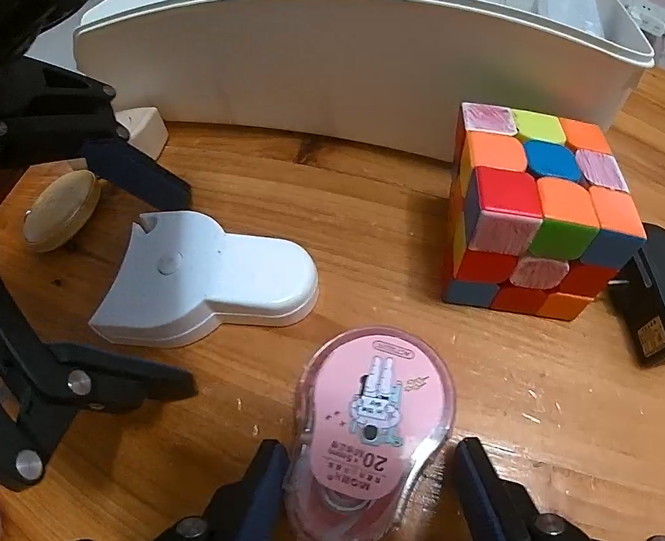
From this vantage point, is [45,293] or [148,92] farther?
[148,92]

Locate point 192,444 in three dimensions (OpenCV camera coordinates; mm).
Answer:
(-50, 58, 124)

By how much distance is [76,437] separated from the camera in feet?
0.42

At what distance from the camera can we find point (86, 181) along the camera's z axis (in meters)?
0.19

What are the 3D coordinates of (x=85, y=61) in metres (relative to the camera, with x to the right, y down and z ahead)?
(-0.153, -0.137, 0.189)

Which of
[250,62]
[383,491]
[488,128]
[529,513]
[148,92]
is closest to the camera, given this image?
[529,513]

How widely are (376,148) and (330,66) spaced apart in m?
0.05

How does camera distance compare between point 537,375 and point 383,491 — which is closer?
point 383,491

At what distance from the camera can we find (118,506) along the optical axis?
11.2 cm

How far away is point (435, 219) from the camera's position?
16.6 cm

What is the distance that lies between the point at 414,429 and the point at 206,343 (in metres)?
0.08

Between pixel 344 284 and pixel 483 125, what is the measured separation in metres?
0.08

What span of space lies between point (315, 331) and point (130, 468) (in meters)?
0.09

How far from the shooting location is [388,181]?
0.18m

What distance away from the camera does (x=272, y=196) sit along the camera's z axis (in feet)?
0.60

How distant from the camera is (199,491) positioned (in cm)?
11.4

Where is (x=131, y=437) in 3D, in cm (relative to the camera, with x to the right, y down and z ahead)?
(-7.7, 5.8, 12.6)

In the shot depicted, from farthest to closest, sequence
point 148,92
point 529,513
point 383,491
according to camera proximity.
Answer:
1. point 148,92
2. point 383,491
3. point 529,513

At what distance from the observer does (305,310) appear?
14.3cm

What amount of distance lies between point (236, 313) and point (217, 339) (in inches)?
0.54

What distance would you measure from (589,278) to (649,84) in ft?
0.98

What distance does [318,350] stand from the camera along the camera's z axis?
12.5 cm
